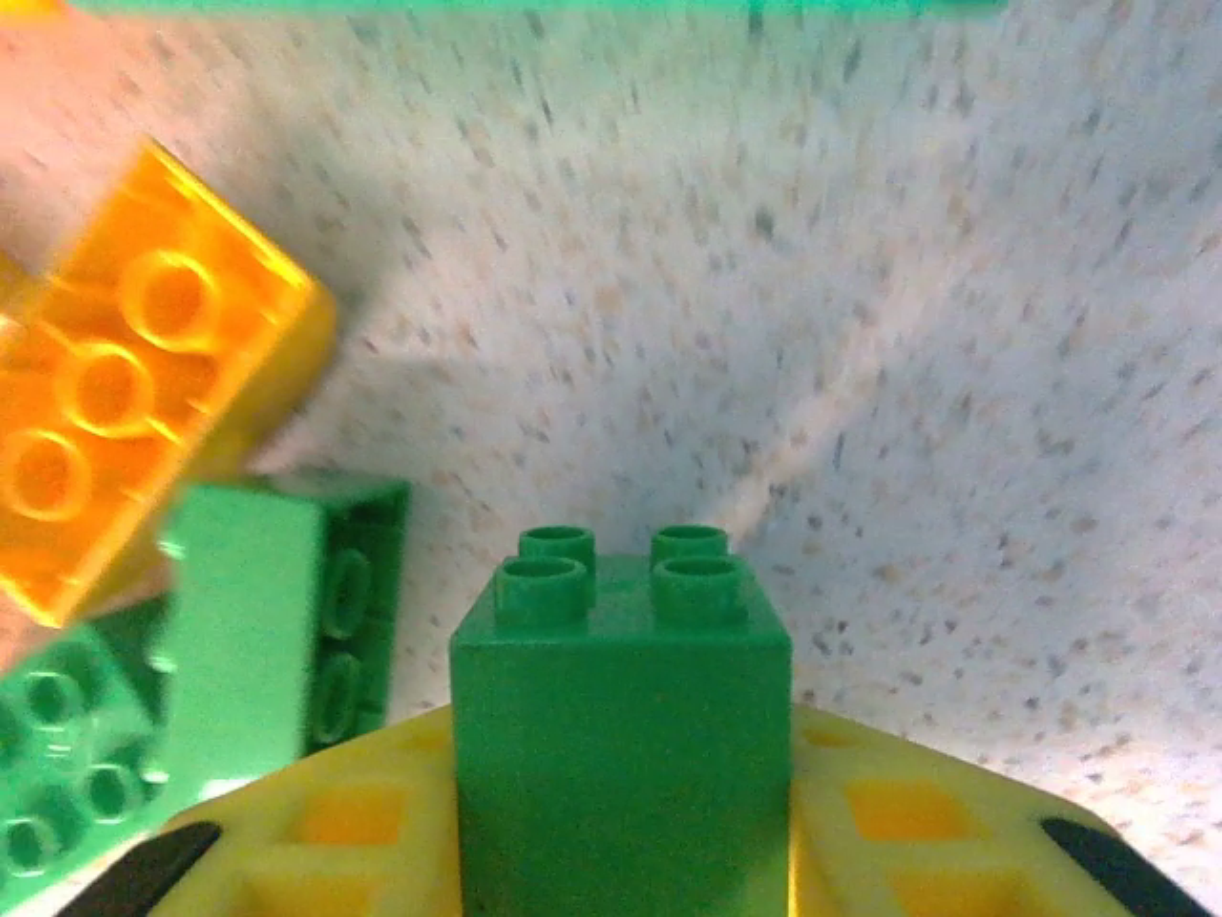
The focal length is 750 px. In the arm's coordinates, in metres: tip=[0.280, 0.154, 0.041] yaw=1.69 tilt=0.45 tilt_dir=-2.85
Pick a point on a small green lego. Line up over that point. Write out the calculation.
Small green lego: pixel (621, 726)
Where the gripper would land: (625, 743)
Offset right in the picture: about 0.001 m
Offset up in the picture: about 0.010 m
Picture right, in the arm's axes = (cos(yaw), sin(yaw)) = (cos(1.69), sin(1.69)) = (-0.119, 0.993)
Picture up, in the arm's axes = (-sin(yaw), cos(yaw)) = (-0.993, -0.119)
Move = offset right * picture right + offset up * picture up = 0.001 * (-0.119, 0.993) + 0.010 * (-0.993, -0.119) = (-0.010, 0.000) m
Goal = tip + move = (0.280, 0.154) + (-0.010, 0.000) = (0.270, 0.154) m
Length of the move = sqrt((-0.010)^2 + 0.000^2) = 0.010 m
Lined up already (within 0.02 m)? 0.010 < 0.02, so yes
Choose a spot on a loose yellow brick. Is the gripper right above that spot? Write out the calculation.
Loose yellow brick: pixel (134, 392)
Where the gripper would land: (625, 743)
Offset right in the picture: about -0.072 m
Offset up in the picture: about 0.046 m
Picture right, in the arm's axes = (cos(yaw), sin(yaw)) = (cos(1.69), sin(1.69)) = (-0.119, 0.993)
Picture up, in the arm's axes = (-sin(yaw), cos(yaw)) = (-0.993, -0.119)
Move = offset right * picture right + offset up * picture up = -0.072 * (-0.119, 0.993) + 0.046 * (-0.993, -0.119) = (-0.037, -0.077) m
Goal = tip + move = (0.280, 0.154) + (-0.037, -0.077) = (0.243, 0.077) m
Length of the move = sqrt((-0.037)^2 + (-0.077)^2) = 0.085 m
Lined up (within 0.02 m)? 0.085 >= 0.02, so no
